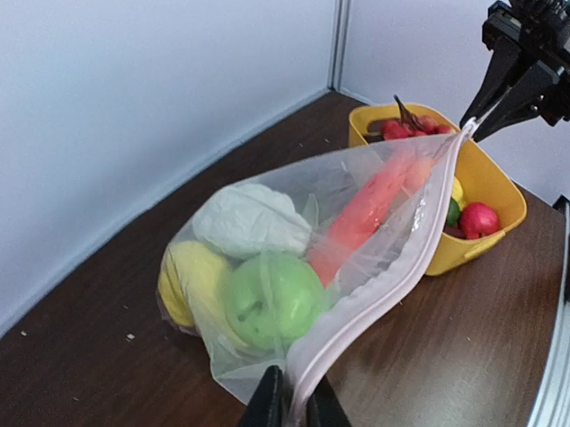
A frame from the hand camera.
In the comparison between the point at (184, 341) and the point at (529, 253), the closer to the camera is the point at (184, 341).
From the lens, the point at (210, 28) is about 17.7 in away.
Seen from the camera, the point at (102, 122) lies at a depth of 15.4 in.
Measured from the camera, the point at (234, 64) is 21.1 in away.
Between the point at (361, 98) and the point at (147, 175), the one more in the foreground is the point at (147, 175).
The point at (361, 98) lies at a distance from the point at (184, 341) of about 28.9 in.
